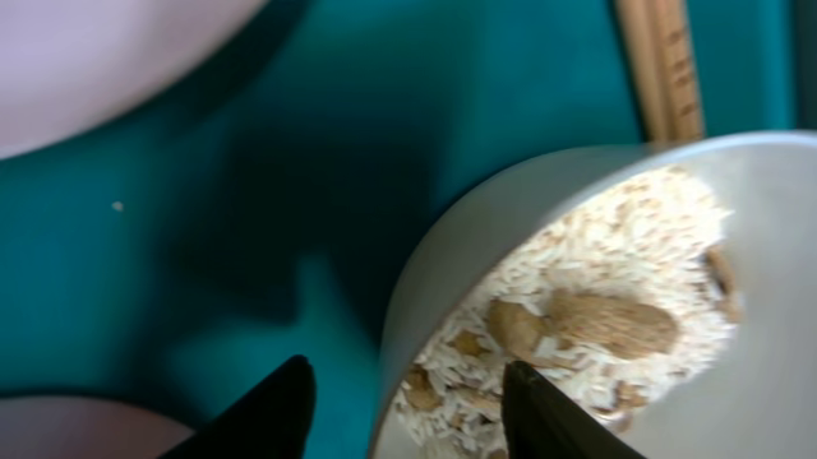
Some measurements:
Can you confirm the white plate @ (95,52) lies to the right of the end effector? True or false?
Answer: false
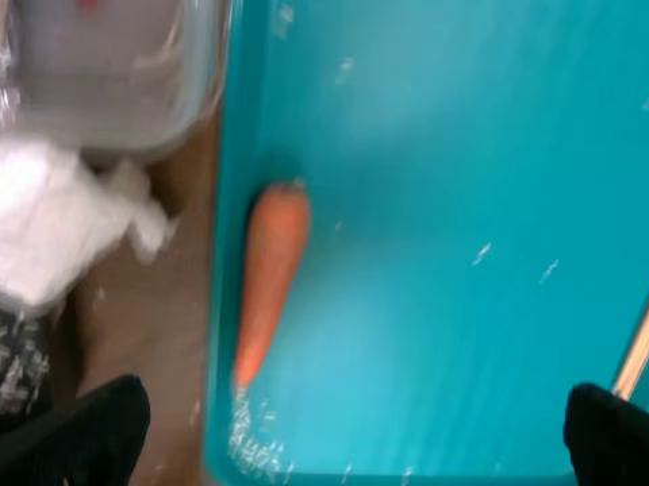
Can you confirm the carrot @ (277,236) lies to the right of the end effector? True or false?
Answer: false
